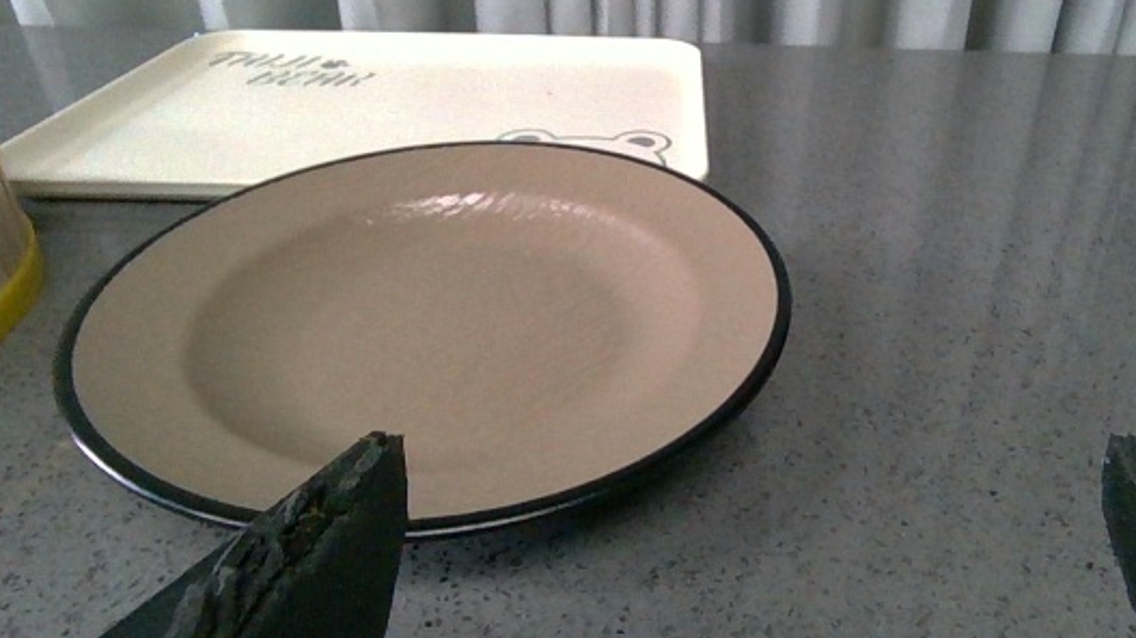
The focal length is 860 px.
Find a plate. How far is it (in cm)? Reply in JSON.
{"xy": [544, 311], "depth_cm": 32.8}
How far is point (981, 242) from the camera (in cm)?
41.5
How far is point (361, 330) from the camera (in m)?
0.313
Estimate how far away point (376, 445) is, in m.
0.093
